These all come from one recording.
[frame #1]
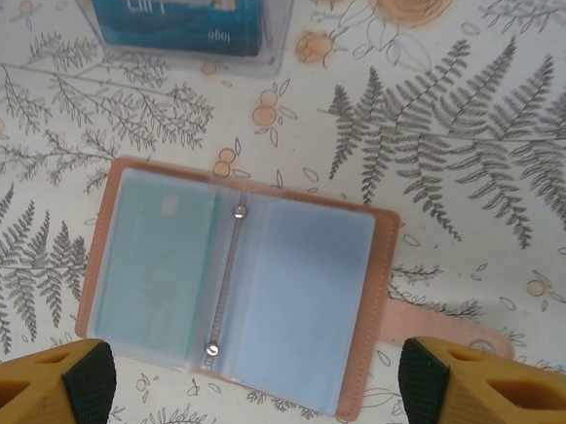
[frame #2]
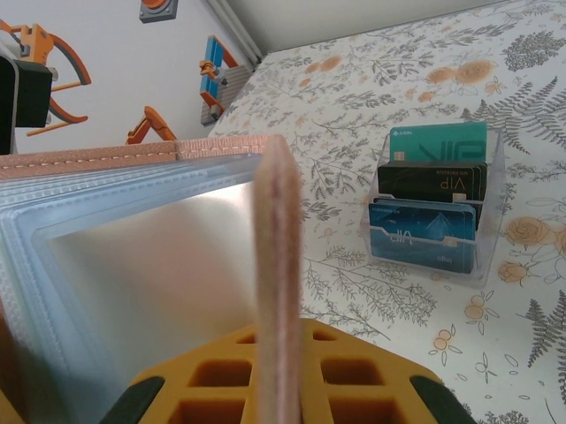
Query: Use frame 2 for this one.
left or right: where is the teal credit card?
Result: Right.
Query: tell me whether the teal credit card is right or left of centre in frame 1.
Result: Left.
